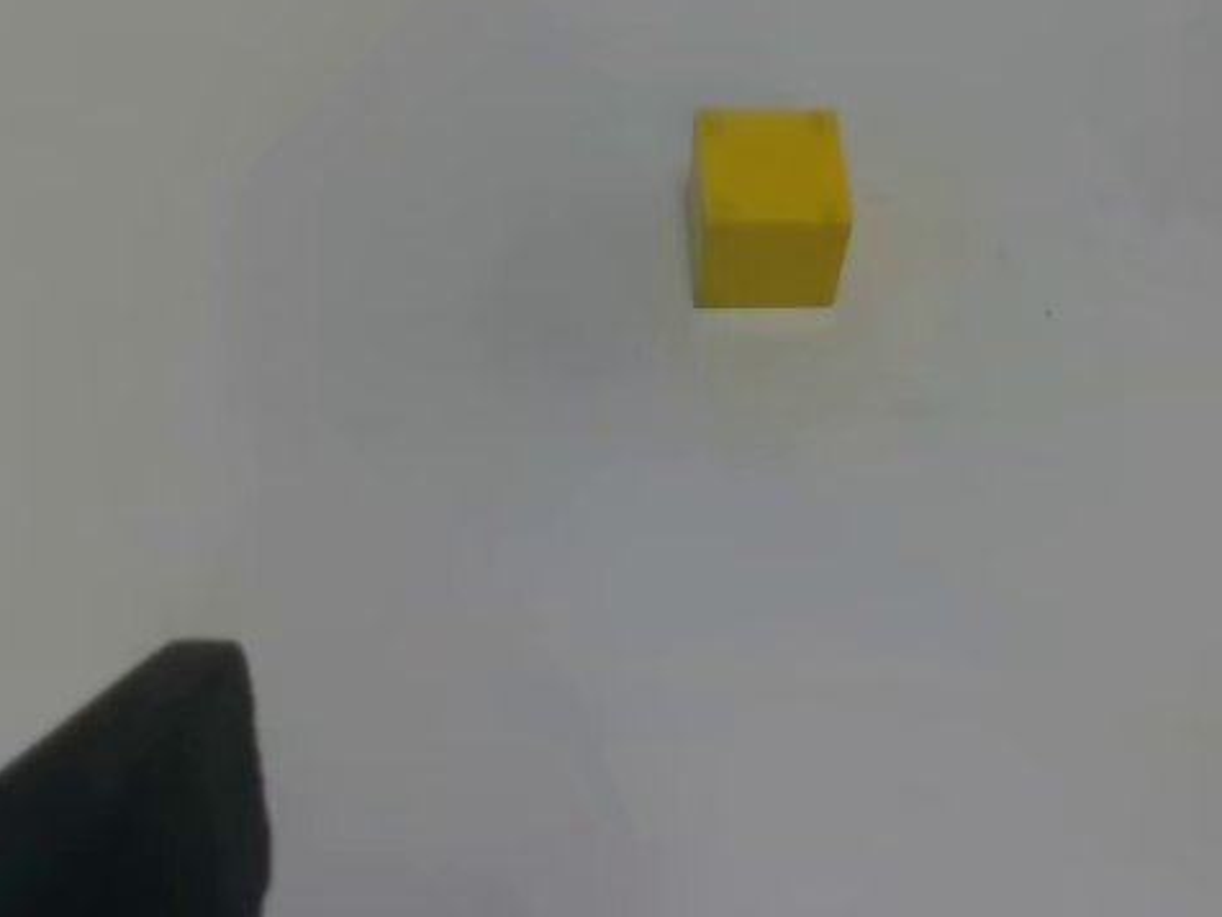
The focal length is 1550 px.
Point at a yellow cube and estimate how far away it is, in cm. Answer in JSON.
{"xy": [771, 209], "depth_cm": 41.2}
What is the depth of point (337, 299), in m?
0.434
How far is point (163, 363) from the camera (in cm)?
41.8
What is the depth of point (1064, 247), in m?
0.465
